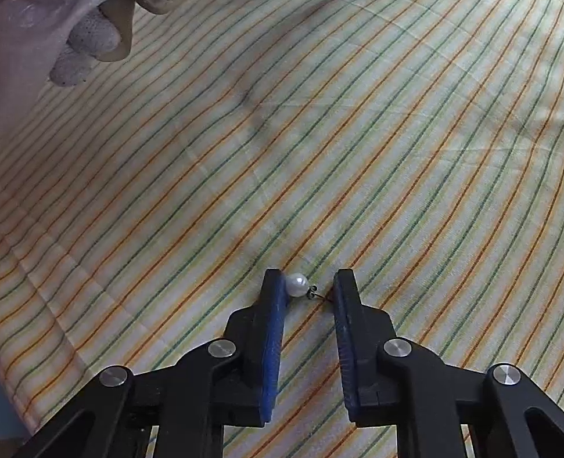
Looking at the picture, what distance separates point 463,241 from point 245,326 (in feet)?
0.270

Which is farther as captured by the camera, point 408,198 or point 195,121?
point 195,121

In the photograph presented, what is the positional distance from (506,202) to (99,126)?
0.614ft

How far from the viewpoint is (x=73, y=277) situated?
135mm

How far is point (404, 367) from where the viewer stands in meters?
0.072

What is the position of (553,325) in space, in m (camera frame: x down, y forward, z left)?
(0.041, 0.104, -0.102)

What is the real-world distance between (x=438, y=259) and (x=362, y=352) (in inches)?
2.23

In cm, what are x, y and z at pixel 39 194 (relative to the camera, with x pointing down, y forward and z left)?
(-1.3, 15.0, 12.3)

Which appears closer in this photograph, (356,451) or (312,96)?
(356,451)

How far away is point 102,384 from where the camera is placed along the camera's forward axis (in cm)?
6.8

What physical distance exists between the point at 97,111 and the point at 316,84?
0.112 metres

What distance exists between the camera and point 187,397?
6.6cm

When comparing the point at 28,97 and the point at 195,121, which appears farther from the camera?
the point at 195,121

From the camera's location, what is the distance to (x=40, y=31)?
0.291 feet

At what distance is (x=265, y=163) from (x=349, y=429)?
10.4 centimetres

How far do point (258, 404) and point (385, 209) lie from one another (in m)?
0.084

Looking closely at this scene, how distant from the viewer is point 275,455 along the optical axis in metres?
0.107

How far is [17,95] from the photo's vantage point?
104 millimetres

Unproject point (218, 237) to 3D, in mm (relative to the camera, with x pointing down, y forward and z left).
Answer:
(3, 132, 24)

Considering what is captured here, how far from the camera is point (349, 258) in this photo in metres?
0.124

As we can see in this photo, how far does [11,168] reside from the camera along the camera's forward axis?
0.516ft
